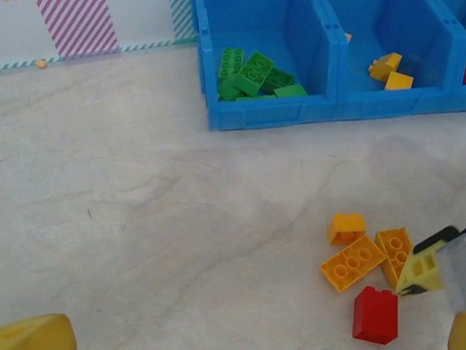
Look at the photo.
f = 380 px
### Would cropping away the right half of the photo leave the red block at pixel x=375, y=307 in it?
no

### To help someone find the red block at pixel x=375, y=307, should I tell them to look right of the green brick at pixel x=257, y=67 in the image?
yes

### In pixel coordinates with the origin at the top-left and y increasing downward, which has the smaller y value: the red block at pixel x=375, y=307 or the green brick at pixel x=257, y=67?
the green brick

